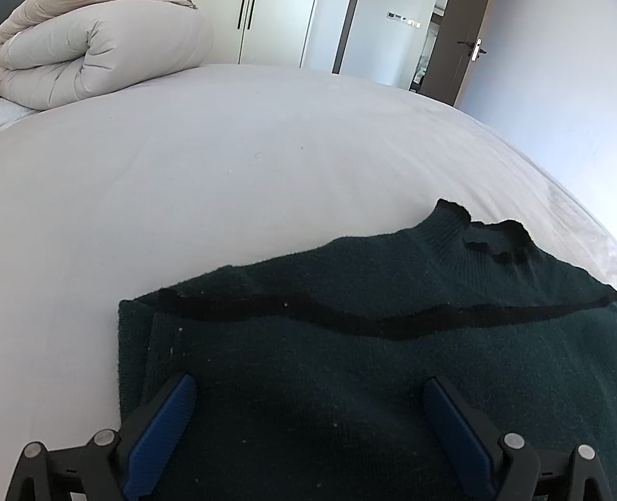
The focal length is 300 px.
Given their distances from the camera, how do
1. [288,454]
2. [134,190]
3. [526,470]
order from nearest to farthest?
[526,470], [288,454], [134,190]

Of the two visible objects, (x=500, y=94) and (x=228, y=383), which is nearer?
(x=228, y=383)

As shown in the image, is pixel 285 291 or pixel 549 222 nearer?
pixel 285 291

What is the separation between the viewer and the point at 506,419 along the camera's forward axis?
96mm

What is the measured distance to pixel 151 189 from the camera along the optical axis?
0.659ft

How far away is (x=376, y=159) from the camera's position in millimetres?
299

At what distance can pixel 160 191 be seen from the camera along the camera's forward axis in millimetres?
200

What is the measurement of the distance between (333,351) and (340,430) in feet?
0.107

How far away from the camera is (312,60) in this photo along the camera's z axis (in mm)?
2014

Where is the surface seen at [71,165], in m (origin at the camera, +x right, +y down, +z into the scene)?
(-0.248, -0.101, 0.235)

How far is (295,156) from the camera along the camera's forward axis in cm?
27.0

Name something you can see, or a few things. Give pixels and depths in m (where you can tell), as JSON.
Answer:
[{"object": "white bed", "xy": [164, 202], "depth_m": 0.189}, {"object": "dark door", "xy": [460, 32]}]

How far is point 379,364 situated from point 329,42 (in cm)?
255.8

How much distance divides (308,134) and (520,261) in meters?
0.255

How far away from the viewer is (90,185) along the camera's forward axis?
20.3 cm

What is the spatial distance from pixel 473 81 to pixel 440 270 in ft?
7.129

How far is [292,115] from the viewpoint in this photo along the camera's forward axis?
0.391 meters

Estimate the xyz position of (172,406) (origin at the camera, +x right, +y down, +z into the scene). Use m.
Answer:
(-0.043, 0.047, 0.076)
